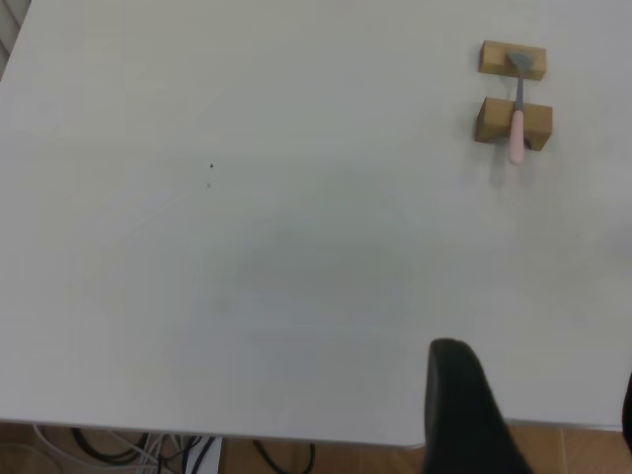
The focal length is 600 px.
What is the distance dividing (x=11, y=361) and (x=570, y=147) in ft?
1.660

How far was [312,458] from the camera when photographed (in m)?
1.158

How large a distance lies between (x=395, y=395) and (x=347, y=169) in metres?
0.205

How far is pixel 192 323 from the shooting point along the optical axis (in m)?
0.477

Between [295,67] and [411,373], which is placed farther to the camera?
[295,67]

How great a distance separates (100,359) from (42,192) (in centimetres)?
16.5

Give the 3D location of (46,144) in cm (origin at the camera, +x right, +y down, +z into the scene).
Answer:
(-24.8, -9.0, 54.9)

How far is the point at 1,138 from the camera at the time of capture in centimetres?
55.1

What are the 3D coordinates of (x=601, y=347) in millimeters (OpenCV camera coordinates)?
(218, 81, 477)

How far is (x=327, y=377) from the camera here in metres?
0.461

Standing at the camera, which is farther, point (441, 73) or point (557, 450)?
point (557, 450)

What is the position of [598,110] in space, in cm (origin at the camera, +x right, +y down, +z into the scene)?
(26.2, -12.8, 58.1)

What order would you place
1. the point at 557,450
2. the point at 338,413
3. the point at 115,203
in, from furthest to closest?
the point at 557,450
the point at 115,203
the point at 338,413

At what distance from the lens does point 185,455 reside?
3.762 feet

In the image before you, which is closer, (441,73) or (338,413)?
(338,413)

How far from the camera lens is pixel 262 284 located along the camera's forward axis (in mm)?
493

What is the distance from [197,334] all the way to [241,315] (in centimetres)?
3.6

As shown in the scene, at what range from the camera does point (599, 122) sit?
1.884 ft

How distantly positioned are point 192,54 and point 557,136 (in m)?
0.359

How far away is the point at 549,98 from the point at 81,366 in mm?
480

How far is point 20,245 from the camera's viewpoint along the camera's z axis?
0.505 metres

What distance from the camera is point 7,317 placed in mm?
478

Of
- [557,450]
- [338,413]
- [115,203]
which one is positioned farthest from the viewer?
[557,450]
